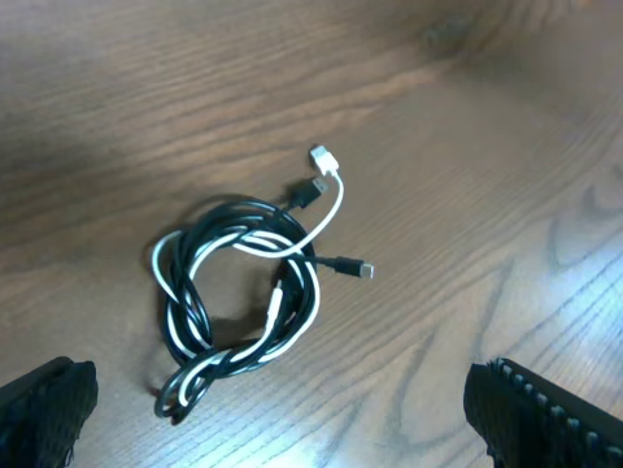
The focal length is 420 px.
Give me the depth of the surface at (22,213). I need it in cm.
The camera sees the surface at (22,213) at a depth of 24.7 centimeters.
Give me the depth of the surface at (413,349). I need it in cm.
The camera sees the surface at (413,349) at a depth of 33.1 centimeters.
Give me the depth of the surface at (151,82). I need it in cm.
The camera sees the surface at (151,82) at a depth of 30.5 centimeters.
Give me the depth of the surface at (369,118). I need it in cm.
The camera sees the surface at (369,118) at a depth of 37.7 centimeters.
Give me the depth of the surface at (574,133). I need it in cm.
The camera sees the surface at (574,133) at a depth of 48.8 centimeters.
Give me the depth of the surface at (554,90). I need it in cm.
The camera sees the surface at (554,90) at a depth of 49.7 centimeters.
